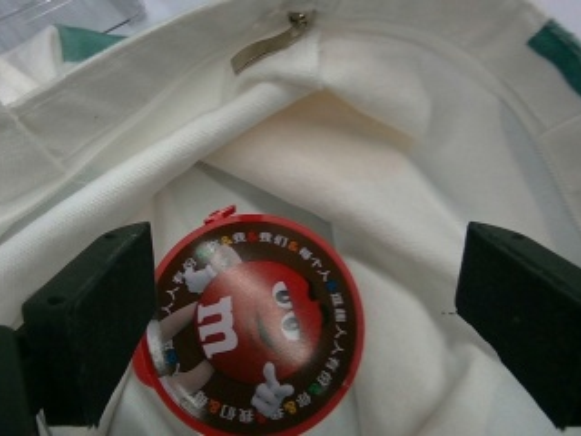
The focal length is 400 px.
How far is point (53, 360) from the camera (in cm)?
6.1
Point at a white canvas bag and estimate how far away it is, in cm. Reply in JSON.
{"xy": [433, 118], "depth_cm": 17.2}
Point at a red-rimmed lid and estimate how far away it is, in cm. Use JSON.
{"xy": [249, 353], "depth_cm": 10.6}
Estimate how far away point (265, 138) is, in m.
0.174
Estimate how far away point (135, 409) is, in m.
0.158
